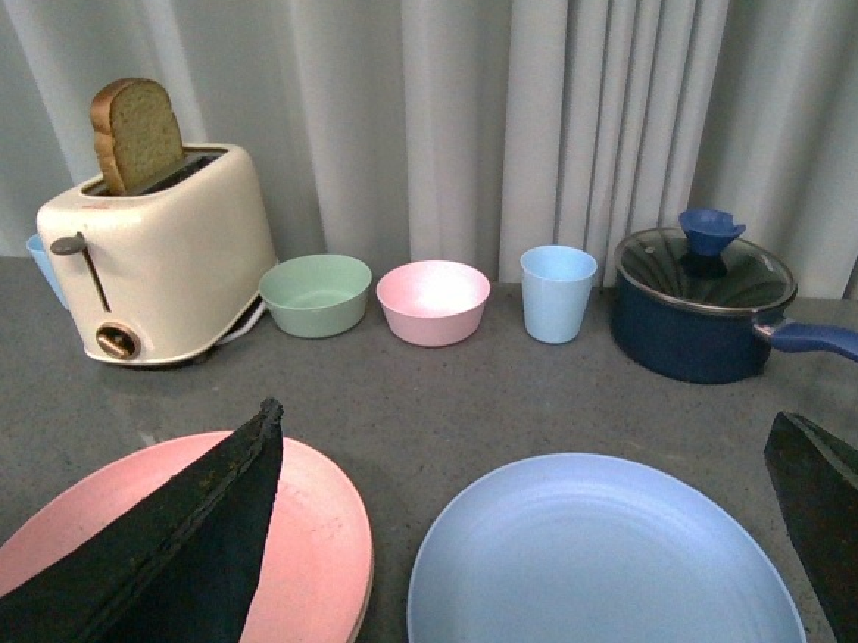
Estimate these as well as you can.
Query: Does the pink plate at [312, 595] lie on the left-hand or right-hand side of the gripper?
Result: I'd say left.
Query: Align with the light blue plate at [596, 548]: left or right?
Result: Should be right.
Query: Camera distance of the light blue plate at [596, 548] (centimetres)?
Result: I'd say 38.8 cm.
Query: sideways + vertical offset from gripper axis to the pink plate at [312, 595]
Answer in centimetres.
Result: The gripper should go 10.5 cm left and 26.3 cm down.
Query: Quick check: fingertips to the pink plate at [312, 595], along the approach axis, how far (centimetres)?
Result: About 13.9 cm along the axis.
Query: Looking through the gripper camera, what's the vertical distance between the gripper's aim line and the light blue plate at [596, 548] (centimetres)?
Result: Move 26.9 cm down.
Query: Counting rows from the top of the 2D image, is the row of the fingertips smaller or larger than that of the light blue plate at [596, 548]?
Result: The row number is smaller for the fingertips.
